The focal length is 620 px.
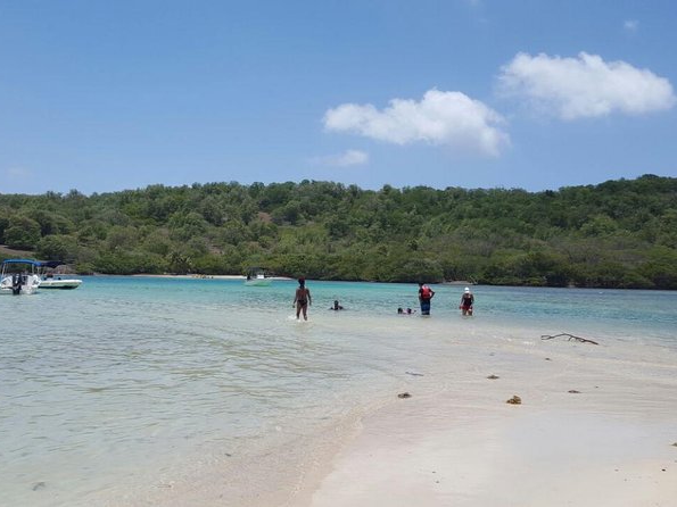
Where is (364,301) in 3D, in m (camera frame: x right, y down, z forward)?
(2.05, 3.80, 48.71)

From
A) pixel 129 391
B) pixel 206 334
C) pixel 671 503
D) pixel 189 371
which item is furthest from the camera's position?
pixel 206 334

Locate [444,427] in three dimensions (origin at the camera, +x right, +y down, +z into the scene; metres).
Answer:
(1.45, 2.39, 8.50)

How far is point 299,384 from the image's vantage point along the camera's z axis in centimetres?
1163

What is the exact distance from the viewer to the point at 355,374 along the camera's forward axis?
1319 centimetres

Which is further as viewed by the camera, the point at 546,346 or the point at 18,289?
the point at 18,289

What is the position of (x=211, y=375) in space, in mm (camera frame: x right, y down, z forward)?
(-2518, 2419, 12236)

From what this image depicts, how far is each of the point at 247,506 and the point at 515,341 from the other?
696 inches

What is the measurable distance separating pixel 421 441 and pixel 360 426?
1.09 m

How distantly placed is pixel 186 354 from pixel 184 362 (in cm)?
145

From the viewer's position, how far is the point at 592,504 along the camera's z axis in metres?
5.48

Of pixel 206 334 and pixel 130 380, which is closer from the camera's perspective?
pixel 130 380

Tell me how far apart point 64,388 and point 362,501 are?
7002 millimetres

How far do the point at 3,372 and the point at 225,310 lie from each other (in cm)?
2163

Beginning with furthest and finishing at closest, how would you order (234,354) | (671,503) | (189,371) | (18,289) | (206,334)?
(18,289), (206,334), (234,354), (189,371), (671,503)

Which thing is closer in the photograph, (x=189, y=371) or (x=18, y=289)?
(x=189, y=371)

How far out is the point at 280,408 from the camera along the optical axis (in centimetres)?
952

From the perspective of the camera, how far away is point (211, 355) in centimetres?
1526

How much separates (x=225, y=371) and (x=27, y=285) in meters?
37.3

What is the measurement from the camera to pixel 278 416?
29.6 ft

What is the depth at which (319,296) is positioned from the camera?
192ft

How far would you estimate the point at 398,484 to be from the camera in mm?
5964

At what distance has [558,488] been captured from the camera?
19.4 ft
